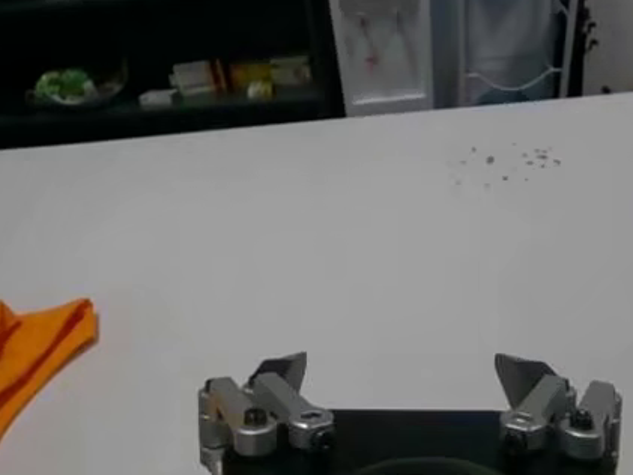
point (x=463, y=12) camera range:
161.9 cm.
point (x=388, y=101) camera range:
162.9 cm.
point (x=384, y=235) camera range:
44.1 cm.
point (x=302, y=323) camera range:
37.2 cm.
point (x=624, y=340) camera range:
29.8 cm.
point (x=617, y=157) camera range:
47.6 cm.
